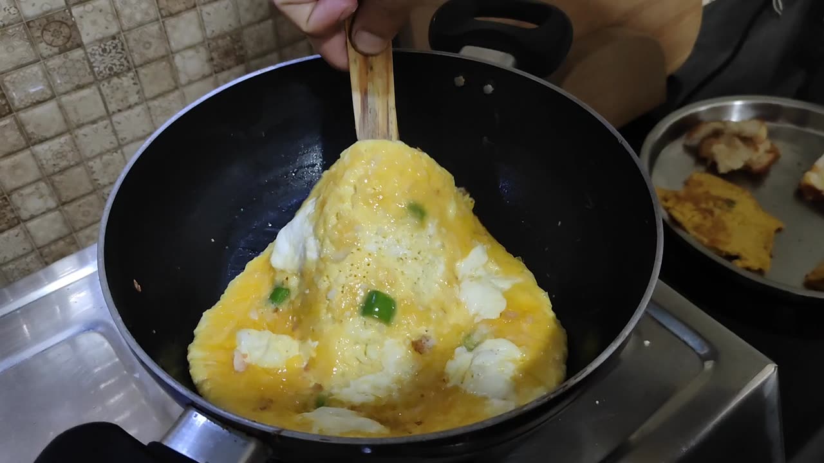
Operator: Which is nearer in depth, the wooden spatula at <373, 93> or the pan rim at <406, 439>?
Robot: The pan rim.
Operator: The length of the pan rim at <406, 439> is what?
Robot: Roughly 22.3 centimeters.
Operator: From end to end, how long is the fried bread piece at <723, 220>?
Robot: Roughly 8.9 centimeters.
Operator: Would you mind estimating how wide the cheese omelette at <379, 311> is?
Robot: Roughly 18.5 centimeters.
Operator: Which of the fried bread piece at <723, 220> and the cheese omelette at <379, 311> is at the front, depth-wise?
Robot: The cheese omelette.
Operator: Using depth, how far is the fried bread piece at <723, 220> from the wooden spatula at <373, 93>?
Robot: Roughly 26.6 centimeters.
